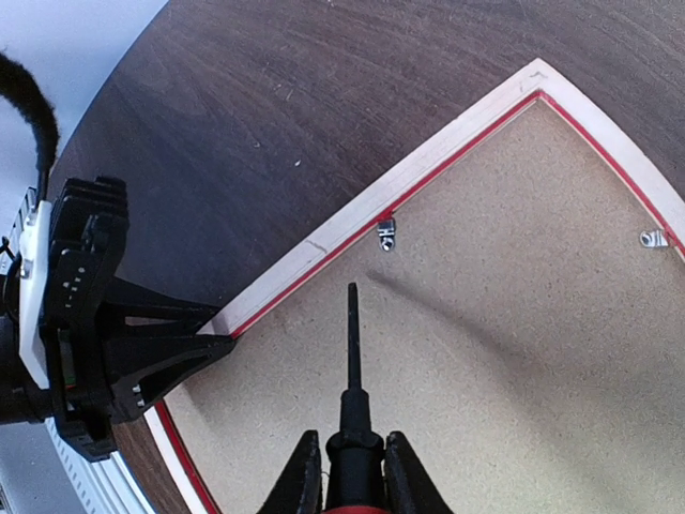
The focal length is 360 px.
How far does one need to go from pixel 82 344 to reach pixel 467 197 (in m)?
0.196

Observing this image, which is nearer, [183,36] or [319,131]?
[319,131]

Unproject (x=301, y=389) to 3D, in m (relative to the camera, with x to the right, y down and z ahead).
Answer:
(-0.025, 0.071, 0.183)

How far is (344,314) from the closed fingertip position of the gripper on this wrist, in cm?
9.4

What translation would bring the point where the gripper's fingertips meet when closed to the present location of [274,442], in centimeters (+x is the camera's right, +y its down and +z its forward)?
(-4.3, 5.1, 9.1)

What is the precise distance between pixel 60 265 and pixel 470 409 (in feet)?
0.573

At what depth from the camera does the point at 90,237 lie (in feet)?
0.317

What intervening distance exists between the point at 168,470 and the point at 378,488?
244 millimetres

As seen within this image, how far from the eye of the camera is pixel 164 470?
0.224 metres

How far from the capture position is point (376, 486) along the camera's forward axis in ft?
0.214

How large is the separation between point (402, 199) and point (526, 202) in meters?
0.062

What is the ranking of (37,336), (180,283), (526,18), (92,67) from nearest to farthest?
1. (37,336)
2. (526,18)
3. (180,283)
4. (92,67)

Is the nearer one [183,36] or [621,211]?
[621,211]

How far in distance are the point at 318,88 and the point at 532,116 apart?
14.0 centimetres

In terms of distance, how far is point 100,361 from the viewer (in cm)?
13.1

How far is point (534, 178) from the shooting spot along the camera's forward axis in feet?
0.522

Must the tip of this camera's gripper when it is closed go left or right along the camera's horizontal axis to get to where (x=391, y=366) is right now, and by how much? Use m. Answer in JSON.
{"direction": "right", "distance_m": 0.019}

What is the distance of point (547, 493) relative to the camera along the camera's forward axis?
0.128m

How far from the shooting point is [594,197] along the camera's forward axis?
0.146 metres

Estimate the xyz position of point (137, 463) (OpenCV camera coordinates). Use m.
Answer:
(-0.177, 0.175, 0.235)

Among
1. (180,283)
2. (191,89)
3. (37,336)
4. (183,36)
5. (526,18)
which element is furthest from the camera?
(183,36)

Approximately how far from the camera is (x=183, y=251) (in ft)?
0.808

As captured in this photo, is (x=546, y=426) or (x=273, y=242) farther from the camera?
(x=273, y=242)

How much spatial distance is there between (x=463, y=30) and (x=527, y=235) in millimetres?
143

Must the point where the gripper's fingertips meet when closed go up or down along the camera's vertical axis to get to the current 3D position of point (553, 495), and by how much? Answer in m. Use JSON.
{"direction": "down", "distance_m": 0.059}

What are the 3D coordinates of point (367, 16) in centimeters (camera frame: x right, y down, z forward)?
(1.5, -17.5, 22.7)

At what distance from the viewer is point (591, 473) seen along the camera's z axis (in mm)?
122
